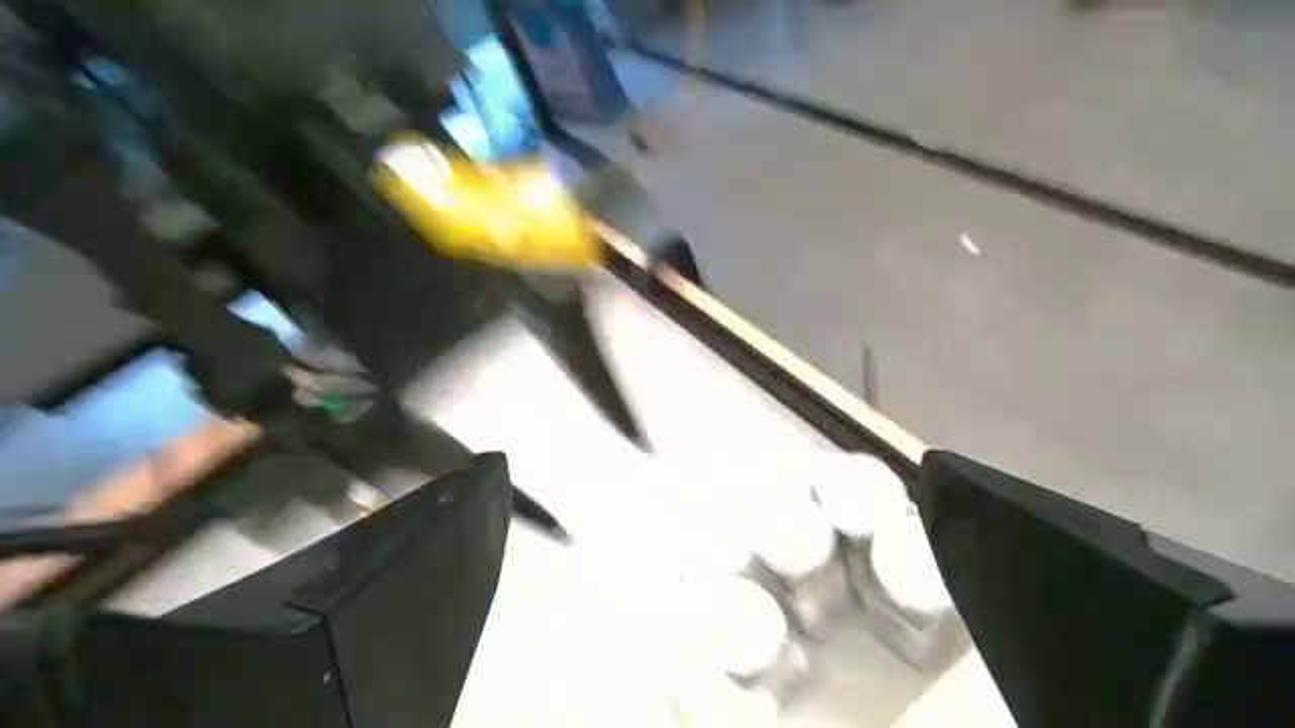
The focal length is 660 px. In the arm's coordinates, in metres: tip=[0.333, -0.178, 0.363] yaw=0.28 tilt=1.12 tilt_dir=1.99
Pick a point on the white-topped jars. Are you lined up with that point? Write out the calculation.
White-topped jars: pixel (830, 577)
Going straight down, the gripper lands: below the picture
Offset right in the picture ≈ 0.013 m
Offset up in the picture ≈ 0.111 m
Picture right, in the arm's axes = (cos(yaw), sin(yaw)) = (cos(0.28), sin(0.28)) = (0.961, 0.276)
Picture up, in the arm's axes = (-sin(yaw), cos(yaw)) = (-0.276, 0.961)
Move = offset right × picture right + offset up × picture up = 0.013 × (0.961, 0.276) + 0.111 × (-0.276, 0.961) = (-0.018, 0.110) m
New position = tip + move = (0.333, -0.178) + (-0.018, 0.110) = (0.315, -0.068) m
Length of the move = √((-0.018)² + 0.110²) = 0.111 m
Lined up (within 0.02 m)? 0.111 ≥ 0.02, so no
